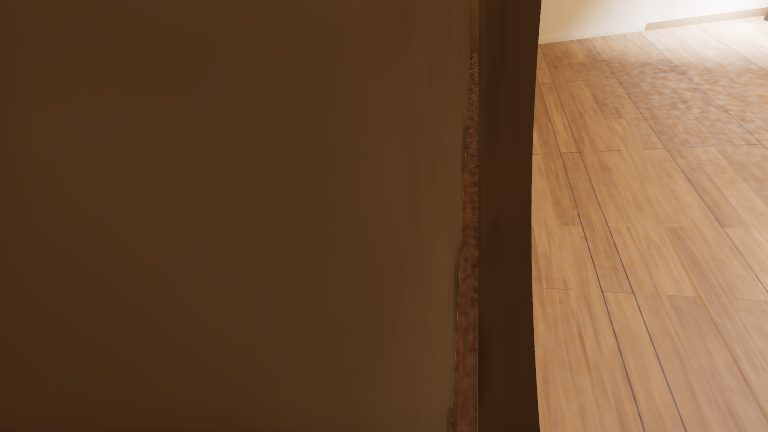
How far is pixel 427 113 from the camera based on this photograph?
2.160 ft

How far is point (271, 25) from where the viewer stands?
0.161m

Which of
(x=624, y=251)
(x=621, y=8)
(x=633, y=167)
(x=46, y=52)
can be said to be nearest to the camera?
(x=46, y=52)

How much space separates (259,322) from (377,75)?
0.265m

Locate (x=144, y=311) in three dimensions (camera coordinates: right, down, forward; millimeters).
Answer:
(-73, 29, 100)

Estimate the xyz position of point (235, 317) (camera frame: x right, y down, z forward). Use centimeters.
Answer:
(-6.2, 4.2, 13.8)

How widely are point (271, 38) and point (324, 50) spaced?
0.062m

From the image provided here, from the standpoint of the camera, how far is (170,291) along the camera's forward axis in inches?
4.27

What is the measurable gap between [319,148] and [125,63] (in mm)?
120

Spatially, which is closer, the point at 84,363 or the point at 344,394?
the point at 84,363

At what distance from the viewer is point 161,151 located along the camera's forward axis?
0.345ft

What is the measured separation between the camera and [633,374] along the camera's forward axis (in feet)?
4.351

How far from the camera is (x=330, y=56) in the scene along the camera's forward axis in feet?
0.739

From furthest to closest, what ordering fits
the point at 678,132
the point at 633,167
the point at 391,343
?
1. the point at 678,132
2. the point at 633,167
3. the point at 391,343

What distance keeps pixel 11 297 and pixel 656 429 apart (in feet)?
5.631

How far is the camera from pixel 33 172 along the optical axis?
0.246 feet

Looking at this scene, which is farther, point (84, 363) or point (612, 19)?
point (612, 19)

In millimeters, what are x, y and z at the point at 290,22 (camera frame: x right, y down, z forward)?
(-50, -104, 177)

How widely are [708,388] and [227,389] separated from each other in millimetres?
1801

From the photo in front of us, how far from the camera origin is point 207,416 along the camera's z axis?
0.124m

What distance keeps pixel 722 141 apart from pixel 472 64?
250.5 centimetres

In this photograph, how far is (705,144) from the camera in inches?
86.91

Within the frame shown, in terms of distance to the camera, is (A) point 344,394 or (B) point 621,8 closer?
(A) point 344,394
